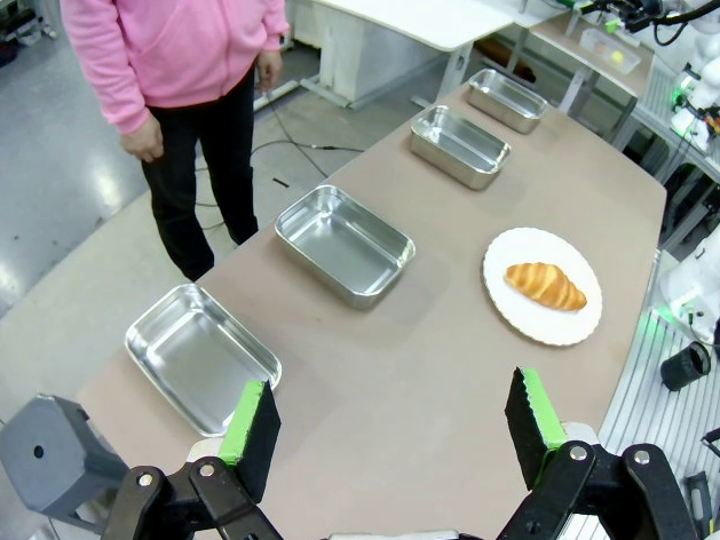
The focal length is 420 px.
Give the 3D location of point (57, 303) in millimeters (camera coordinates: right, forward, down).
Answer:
(-1257, 1402, 135)

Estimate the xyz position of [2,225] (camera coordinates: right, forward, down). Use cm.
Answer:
(-181.6, 153.9, -23.3)

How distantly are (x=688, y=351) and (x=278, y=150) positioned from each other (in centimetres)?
190.2

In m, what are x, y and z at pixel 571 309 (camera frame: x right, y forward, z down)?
(0.342, 0.609, 0.063)

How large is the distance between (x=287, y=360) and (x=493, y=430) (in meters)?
0.291

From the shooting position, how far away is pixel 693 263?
2.527 ft

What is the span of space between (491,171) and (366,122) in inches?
64.65

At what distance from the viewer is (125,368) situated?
18.94 inches

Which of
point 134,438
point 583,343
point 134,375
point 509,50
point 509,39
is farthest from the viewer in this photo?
point 509,39

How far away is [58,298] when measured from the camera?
1.416m

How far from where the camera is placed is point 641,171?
35.34 inches

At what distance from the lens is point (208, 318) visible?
53.7cm

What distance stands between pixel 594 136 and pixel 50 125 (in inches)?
110.43

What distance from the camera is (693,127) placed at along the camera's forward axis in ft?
4.158

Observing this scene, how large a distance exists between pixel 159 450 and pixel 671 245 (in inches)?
94.78

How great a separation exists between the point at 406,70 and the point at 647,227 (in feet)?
6.675

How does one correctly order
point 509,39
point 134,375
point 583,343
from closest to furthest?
1. point 134,375
2. point 583,343
3. point 509,39

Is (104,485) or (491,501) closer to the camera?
(491,501)

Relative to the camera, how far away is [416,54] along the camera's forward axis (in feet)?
7.697

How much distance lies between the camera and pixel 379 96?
7.804 ft

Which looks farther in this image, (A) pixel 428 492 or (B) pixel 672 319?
(B) pixel 672 319

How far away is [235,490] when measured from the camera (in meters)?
0.085

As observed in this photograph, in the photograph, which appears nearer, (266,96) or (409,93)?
(266,96)
